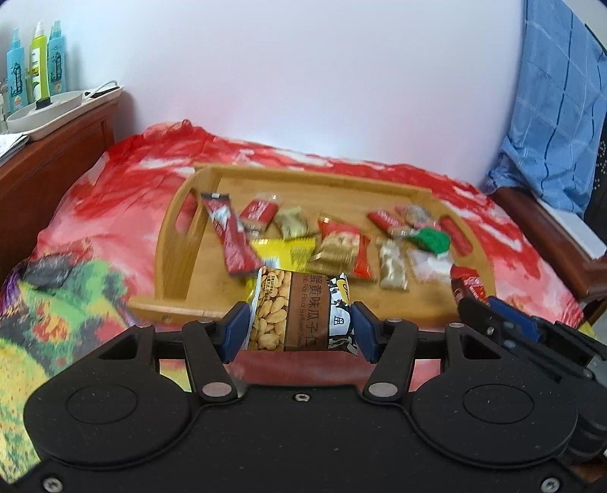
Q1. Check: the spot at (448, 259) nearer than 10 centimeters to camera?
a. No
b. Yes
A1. a. No

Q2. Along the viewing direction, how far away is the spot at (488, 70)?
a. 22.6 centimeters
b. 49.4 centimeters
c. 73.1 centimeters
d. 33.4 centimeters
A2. b. 49.4 centimeters

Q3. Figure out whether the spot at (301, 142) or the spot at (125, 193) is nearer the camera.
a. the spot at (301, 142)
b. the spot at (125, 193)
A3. b. the spot at (125, 193)

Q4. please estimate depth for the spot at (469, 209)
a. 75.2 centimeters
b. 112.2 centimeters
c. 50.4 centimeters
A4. c. 50.4 centimeters

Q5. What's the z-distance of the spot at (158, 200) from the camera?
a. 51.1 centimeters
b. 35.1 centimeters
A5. b. 35.1 centimeters

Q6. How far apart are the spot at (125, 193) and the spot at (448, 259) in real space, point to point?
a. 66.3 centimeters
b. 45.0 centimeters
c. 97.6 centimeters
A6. b. 45.0 centimeters

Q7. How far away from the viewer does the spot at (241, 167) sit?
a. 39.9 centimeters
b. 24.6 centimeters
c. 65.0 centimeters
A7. a. 39.9 centimeters

